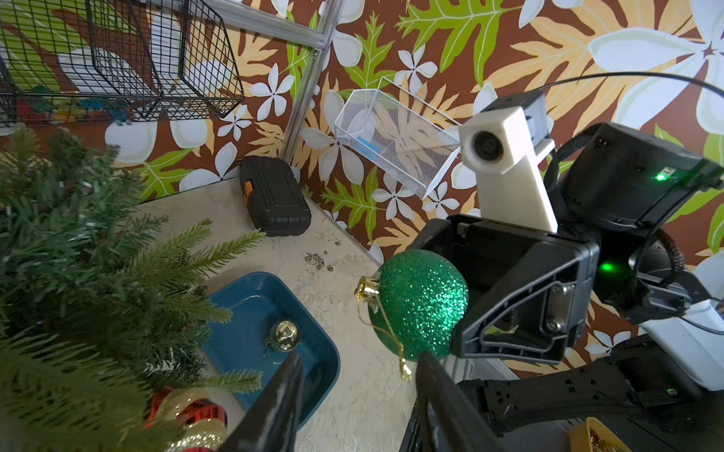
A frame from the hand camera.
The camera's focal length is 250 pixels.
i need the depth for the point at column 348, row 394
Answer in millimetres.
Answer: 492mm from the camera.
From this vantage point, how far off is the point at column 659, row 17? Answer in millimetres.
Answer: I'd say 398mm.
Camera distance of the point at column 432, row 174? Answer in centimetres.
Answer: Close to 66.3cm.
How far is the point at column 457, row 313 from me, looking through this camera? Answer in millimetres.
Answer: Around 125mm.
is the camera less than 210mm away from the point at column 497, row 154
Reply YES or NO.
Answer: YES
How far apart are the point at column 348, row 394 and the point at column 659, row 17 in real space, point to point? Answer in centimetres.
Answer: roughly 79.7cm
